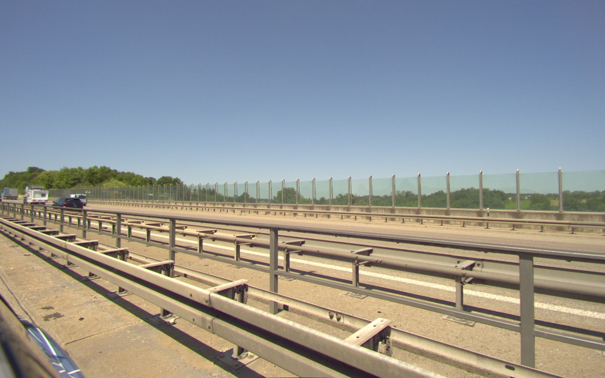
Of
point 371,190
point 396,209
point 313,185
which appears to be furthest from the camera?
point 313,185

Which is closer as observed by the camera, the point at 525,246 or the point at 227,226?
the point at 525,246

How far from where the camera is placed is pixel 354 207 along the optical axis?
2652cm

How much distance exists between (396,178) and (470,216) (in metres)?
5.87

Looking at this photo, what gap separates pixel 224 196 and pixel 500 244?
3159 centimetres

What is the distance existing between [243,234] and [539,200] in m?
17.2

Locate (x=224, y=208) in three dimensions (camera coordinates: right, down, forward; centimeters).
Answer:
(-854, 232, 3653)

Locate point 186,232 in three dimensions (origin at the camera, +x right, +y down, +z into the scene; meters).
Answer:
(-2.58, 1.01, 7.25)

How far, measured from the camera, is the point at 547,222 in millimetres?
17053

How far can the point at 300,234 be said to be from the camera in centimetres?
1455

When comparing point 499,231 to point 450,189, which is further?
point 450,189

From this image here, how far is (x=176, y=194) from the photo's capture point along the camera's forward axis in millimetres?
46554

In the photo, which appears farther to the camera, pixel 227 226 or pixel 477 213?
pixel 477 213

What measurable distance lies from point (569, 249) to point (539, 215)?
8.35 m

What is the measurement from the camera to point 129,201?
5859 cm

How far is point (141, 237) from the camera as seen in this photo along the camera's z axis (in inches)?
435

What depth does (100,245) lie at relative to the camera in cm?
852

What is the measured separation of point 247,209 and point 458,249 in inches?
1088

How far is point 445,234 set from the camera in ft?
51.8

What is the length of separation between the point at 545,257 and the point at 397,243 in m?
4.34

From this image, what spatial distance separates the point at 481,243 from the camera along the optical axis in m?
12.4

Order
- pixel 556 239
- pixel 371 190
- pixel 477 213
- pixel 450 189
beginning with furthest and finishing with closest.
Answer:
pixel 371 190 > pixel 450 189 > pixel 477 213 > pixel 556 239

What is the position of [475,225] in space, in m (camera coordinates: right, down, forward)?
(11.52, 2.39, 20.40)
